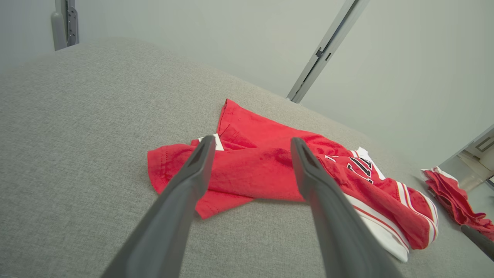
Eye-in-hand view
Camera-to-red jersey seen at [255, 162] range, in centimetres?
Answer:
22.8cm
